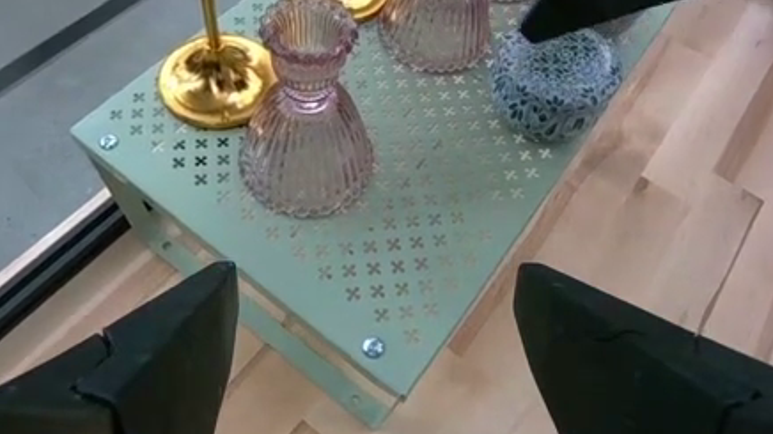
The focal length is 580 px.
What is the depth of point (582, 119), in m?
0.288
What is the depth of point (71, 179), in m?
1.398
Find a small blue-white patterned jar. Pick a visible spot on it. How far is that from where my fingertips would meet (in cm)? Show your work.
Where the fingertips would meet: at (380, 286), depth ≈ 11.0 cm
Small blue-white patterned jar: at (557, 77), depth ≈ 28.4 cm
Ahead = object depth − fingertip depth = 28.4 − 11.0 = 17.4 cm
Right of the fingertips ≈ 10.4 cm
Down from the fingertips ≈ -7.3 cm
Total distance = √(ahead² + right² + down²) = √(17.4² + 10.4² + (-7.3)²) = 21.5 cm
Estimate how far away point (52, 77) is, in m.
1.577
